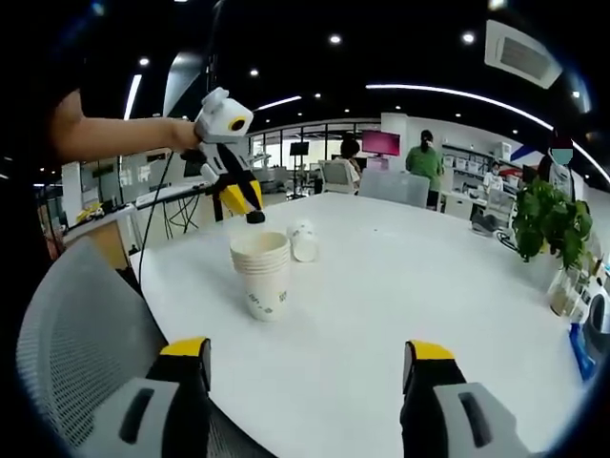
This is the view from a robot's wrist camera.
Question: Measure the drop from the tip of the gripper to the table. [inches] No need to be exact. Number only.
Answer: 4

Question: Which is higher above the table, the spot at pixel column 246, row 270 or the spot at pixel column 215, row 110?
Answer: spot at pixel column 215, row 110

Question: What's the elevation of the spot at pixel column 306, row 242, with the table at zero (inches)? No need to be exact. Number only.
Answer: 2

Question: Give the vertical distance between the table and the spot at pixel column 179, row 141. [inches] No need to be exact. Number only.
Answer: 10

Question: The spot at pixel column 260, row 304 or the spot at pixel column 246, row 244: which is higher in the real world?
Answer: spot at pixel column 246, row 244

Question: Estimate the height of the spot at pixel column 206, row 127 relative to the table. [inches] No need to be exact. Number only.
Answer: 11

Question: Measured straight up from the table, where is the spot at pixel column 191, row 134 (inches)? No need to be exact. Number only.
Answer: 10

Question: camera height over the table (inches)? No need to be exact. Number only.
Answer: 8

